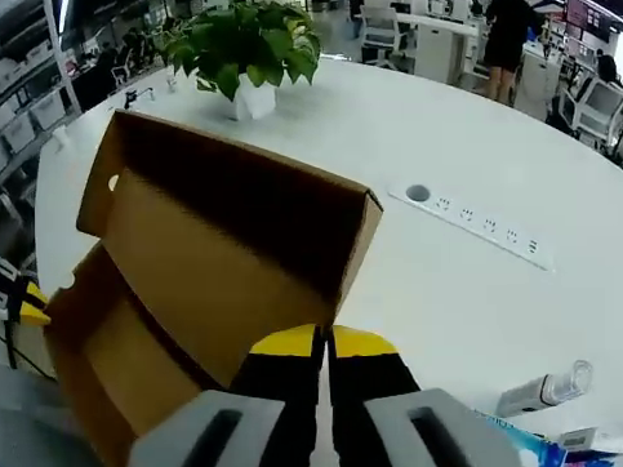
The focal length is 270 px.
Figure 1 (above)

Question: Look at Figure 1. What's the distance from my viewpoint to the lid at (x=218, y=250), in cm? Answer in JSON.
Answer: {"value_cm": 18.4}

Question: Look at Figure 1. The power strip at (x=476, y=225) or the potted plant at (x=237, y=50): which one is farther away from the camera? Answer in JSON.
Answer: {"value": "potted plant"}

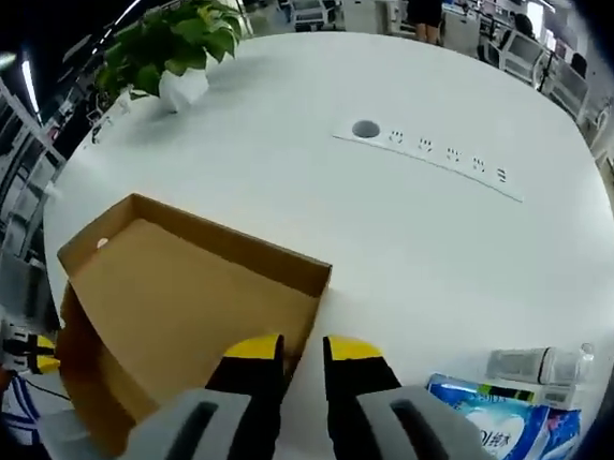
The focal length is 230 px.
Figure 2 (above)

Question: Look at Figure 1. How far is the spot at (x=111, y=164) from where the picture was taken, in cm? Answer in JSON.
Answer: {"value_cm": 24.3}

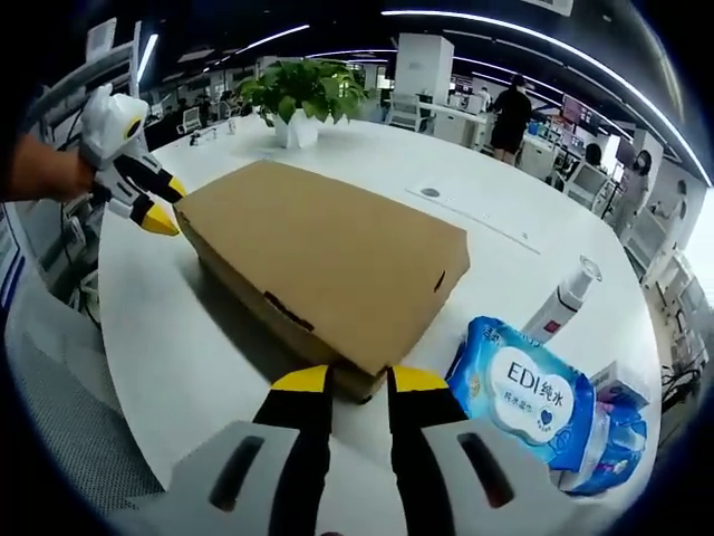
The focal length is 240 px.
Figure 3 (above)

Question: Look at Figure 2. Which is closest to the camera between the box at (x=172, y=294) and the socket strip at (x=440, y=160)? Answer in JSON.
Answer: {"value": "box"}

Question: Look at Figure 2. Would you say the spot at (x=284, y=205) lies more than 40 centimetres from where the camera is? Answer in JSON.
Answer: {"value": false}

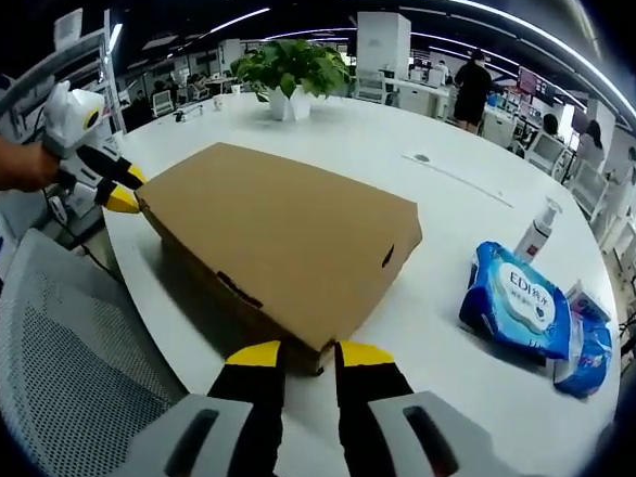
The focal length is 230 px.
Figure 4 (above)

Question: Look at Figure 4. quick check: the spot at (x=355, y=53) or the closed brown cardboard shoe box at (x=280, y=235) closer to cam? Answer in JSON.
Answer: {"value": "closed brown cardboard shoe box at (x=280, y=235)"}

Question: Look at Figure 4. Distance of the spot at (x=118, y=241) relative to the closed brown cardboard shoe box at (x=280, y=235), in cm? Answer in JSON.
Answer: {"value_cm": 34.4}

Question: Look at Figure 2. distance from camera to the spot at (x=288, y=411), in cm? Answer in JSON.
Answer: {"value_cm": 15.8}

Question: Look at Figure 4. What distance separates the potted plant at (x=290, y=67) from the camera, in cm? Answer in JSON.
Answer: {"value_cm": 53.2}

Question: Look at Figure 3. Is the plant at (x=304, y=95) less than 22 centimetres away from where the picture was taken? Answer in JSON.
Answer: {"value": false}

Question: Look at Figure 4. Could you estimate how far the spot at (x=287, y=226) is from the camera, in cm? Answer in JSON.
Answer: {"value_cm": 16.4}

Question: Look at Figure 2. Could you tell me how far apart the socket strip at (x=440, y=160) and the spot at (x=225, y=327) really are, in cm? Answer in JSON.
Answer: {"value_cm": 30.9}

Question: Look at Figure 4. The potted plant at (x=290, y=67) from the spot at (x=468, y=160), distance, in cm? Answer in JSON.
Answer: {"value_cm": 57.6}

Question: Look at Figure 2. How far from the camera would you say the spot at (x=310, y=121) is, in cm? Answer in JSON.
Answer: {"value_cm": 32.1}

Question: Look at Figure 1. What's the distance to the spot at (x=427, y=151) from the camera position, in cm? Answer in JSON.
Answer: {"value_cm": 48.5}

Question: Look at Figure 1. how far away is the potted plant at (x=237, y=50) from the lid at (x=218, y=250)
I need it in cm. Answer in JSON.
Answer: {"value_cm": 46.9}

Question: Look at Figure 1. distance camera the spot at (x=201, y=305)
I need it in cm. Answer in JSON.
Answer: {"value_cm": 18.4}

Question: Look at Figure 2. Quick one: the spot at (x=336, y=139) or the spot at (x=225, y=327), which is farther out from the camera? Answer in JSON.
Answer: {"value": "spot at (x=336, y=139)"}

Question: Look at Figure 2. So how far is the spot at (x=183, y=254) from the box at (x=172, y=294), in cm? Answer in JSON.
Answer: {"value_cm": 5.4}

